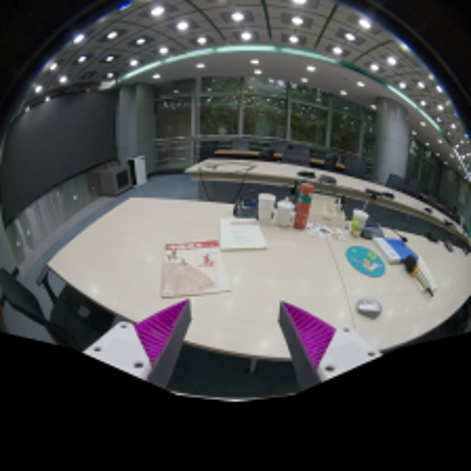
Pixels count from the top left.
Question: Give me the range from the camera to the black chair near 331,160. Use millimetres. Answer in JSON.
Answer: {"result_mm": 2859}

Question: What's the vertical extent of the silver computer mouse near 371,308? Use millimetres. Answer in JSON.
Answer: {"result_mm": 33}

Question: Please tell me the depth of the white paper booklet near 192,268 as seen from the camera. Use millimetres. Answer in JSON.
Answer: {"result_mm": 601}

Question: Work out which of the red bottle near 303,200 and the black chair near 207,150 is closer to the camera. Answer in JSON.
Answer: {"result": "red bottle"}

